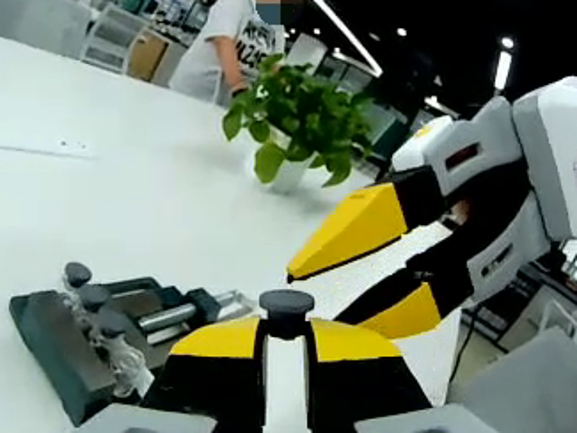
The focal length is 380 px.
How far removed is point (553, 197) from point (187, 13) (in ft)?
19.940

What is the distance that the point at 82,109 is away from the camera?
634 millimetres

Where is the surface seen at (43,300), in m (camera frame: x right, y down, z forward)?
(-0.152, 0.059, 0.196)

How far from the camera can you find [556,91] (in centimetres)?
12.8

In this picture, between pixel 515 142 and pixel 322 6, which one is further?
pixel 322 6

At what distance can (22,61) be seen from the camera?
659mm

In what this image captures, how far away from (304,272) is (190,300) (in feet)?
0.637

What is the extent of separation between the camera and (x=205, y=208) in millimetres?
564

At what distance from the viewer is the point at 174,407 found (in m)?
0.067

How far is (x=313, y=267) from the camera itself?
0.422 ft

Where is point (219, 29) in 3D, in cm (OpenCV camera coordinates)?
(-30.7, -82.0, 148.8)

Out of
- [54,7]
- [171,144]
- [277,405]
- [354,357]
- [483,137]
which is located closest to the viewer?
[354,357]

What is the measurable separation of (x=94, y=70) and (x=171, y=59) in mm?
3840

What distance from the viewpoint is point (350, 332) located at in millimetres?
105

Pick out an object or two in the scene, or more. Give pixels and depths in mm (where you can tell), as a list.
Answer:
- clear glass vial (130, 364)
- vise (79, 341): 188 mm
- green plant (300, 125): 765 mm
- small dark rubber stopper (286, 306): 123 mm

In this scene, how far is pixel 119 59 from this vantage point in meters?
2.912

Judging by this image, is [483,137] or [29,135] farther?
[29,135]

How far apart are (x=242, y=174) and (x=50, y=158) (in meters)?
0.457
